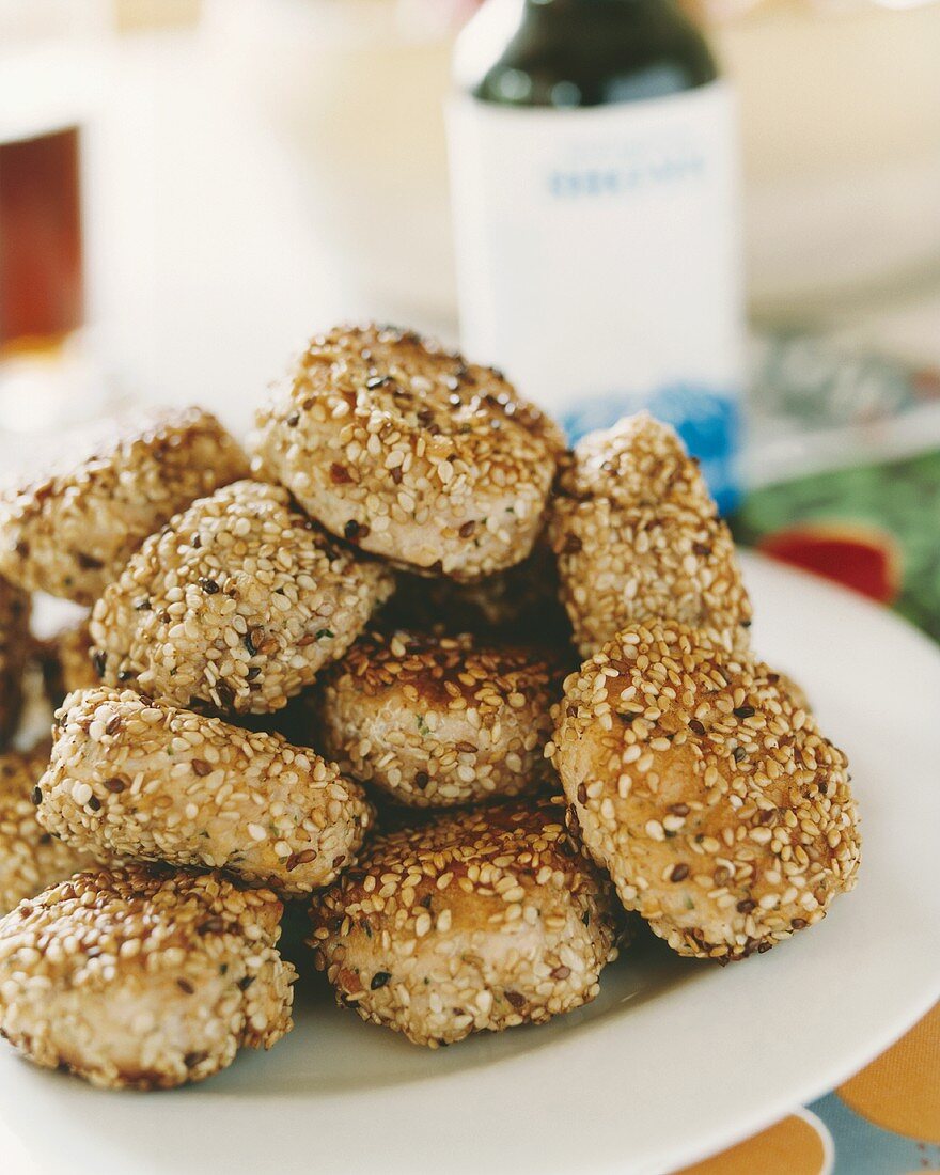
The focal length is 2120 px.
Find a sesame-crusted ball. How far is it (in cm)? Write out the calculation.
Position in the image: (704, 790)
Endpoints: (602, 647), (800, 927)
Size in pixels = √((800 − 602)² + (927 − 647)²) = 343 px
Real size ≈ 5.3 cm
Depth = focal length × real size ÷ size in pixels = 2120 × 5.3 ÷ 343 = 32.8 cm
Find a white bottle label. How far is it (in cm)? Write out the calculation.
Position in the image: (608, 261)
Endpoints: (537, 109), (724, 501)
Size in pixels = √((724 − 537)² + (501 − 109)²) = 434 px
Real size ≈ 9.4 cm
Depth = focal length × real size ÷ size in pixels = 2120 × 9.4 ÷ 434 = 45.9 cm
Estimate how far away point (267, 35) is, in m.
0.55
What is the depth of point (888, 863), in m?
0.34
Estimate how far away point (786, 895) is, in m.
0.32
